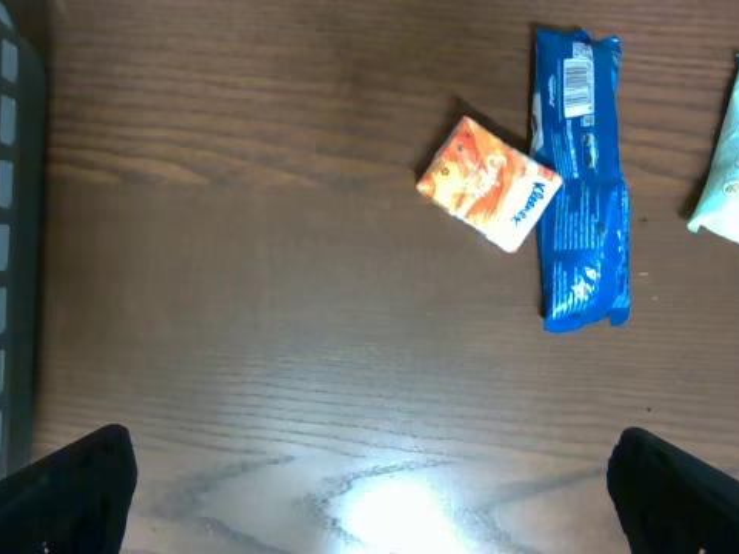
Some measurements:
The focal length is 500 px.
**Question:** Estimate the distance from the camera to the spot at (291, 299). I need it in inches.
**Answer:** 13.1

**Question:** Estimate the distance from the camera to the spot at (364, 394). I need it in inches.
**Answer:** 13.1

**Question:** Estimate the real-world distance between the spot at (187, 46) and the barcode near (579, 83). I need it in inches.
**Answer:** 9.9

